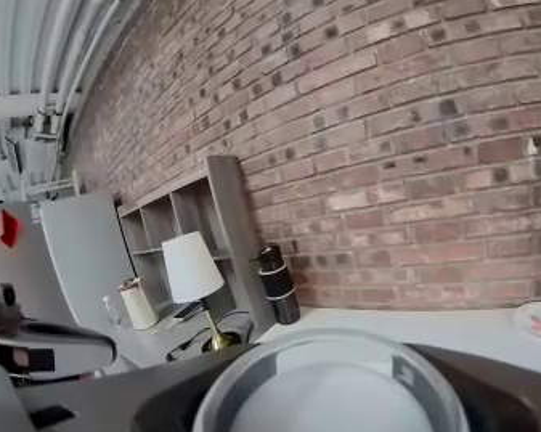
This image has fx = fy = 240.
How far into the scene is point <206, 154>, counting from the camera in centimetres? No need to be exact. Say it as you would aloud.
one hundred centimetres
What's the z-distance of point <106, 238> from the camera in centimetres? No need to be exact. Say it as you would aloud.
one hundred sixty centimetres
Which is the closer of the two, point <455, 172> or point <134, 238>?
point <455, 172>
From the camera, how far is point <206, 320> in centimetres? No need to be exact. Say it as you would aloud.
one hundred centimetres
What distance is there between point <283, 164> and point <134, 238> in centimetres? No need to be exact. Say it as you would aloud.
one hundred four centimetres
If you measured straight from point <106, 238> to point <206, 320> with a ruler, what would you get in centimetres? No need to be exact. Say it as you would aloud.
one hundred eight centimetres
